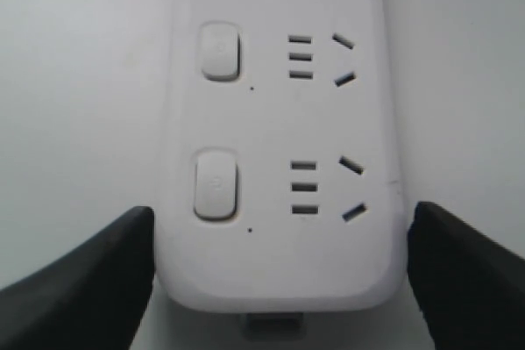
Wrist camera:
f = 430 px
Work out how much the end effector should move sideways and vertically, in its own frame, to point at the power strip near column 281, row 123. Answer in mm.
To line the gripper up with the power strip near column 281, row 123 in its own frame, it should move 1 mm to the left and 31 mm up.
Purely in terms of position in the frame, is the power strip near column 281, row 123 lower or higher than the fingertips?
The power strip near column 281, row 123 is higher in the frame.
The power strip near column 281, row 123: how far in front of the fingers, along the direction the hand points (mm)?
The approach depth from the fingertips to the power strip near column 281, row 123 is about 20 mm.
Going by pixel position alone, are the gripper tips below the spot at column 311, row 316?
No.
